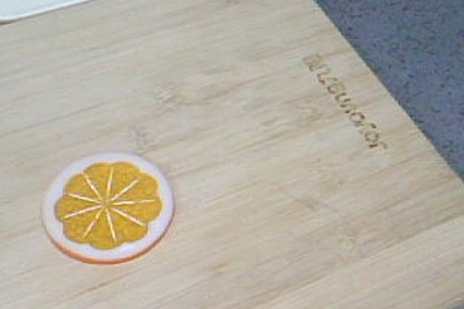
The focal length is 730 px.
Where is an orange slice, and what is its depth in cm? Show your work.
Pixel: (108, 203)
Endpoints: (46, 226), (169, 191)
Apparent size = sqrt((169 - 46)^2 + (226 - 191)^2) = 128 px
Physical size: about 5.6 cm
Distance from the camera = focal length * physical size / apparent size = 730 * 5.6 / 128 = 31.9 cm
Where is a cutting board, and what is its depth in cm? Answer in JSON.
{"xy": [327, 236], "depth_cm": 32.7}
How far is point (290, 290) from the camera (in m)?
0.31
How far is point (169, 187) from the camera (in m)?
0.33
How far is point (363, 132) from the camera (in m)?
0.36
